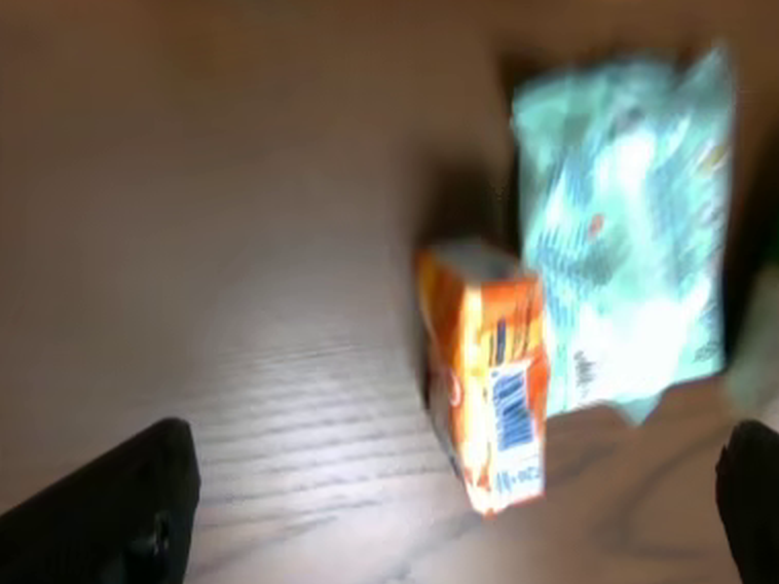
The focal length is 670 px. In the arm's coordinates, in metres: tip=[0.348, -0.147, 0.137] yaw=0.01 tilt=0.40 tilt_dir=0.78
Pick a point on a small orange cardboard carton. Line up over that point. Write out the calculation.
Small orange cardboard carton: at (486, 373)
Spot straight below the gripper: (329, 248)
Error right in the picture ≈ 0.039 m
Error up in the picture ≈ -0.028 m
Picture right, in the arm's axes = (cos(yaw), sin(yaw)) = (cos(0.01), sin(0.01)) = (1.000, 0.010)
Picture up, in the arm's axes = (-sin(yaw), cos(yaw)) = (-0.010, 1.000)
Move = error right × picture right + error up × picture up = 0.039 × (1.000, 0.010) + (-0.028) × (-0.010, 1.000) = (0.039, -0.028) m
New position = tip + move = (0.348, -0.147) + (0.039, -0.028) = (0.387, -0.175) m
Length of the move = √(0.039² + (-0.028)²) = 0.048 m
Lined up before the move (within 0.02 m)? 0.048 ≥ 0.02, so no
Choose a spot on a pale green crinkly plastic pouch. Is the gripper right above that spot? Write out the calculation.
Pale green crinkly plastic pouch: at (625, 231)
Spot straight below the gripper: (329, 248)
Error right in the picture ≈ 0.097 m
Error up in the picture ≈ 0.007 m
Picture right, in the arm's axes = (cos(yaw), sin(yaw)) = (cos(0.01), sin(0.01)) = (1.000, 0.010)
Picture up, in the arm's axes = (-sin(yaw), cos(yaw)) = (-0.010, 1.000)
Move = error right × picture right + error up × picture up = 0.097 × (1.000, 0.010) + 0.007 × (-0.010, 1.000) = (0.097, 0.008) m
New position = tip + move = (0.348, -0.147) + (0.097, 0.008) = (0.445, -0.139) m
Length of the move = √(0.097² + 0.008²) = 0.097 m
Lined up (within 0.02 m)? 0.097 ≥ 0.02, so no
